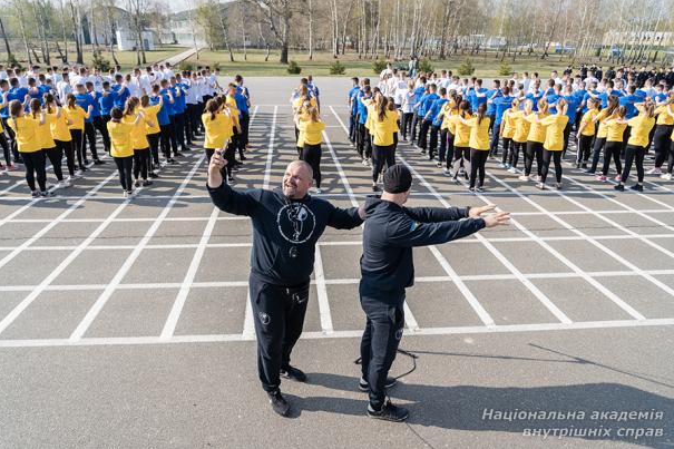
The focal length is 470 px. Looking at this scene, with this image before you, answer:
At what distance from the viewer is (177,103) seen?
13.8m

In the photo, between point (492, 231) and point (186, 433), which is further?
point (492, 231)

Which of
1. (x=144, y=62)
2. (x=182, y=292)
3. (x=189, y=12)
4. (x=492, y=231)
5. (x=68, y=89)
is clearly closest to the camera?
(x=182, y=292)

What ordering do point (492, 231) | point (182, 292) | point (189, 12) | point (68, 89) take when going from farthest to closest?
point (189, 12) → point (68, 89) → point (492, 231) → point (182, 292)

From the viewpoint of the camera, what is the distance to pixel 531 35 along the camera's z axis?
69692mm

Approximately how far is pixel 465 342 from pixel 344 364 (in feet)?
4.63

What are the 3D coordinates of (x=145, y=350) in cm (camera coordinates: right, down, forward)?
(-207, 136, 504)

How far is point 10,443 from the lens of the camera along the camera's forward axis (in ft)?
12.4

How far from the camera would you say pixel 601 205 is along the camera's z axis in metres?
9.98

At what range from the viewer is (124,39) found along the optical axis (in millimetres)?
76878

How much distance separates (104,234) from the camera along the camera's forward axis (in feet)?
26.6

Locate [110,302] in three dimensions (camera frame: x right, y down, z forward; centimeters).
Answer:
(-290, 100, 598)

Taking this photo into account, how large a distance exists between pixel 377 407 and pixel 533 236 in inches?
212

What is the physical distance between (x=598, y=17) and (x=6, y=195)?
74.0 meters

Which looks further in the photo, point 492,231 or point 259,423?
point 492,231

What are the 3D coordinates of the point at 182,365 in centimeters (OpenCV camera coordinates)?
(-159, 145, 478)

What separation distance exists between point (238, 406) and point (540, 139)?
9468 mm

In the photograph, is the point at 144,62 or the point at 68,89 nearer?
the point at 68,89

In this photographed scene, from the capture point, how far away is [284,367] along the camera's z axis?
4.61 meters

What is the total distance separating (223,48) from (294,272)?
7932 centimetres

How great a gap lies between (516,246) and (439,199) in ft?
8.69

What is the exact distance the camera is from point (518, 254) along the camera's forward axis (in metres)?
7.51

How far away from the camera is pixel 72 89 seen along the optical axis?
15481 mm
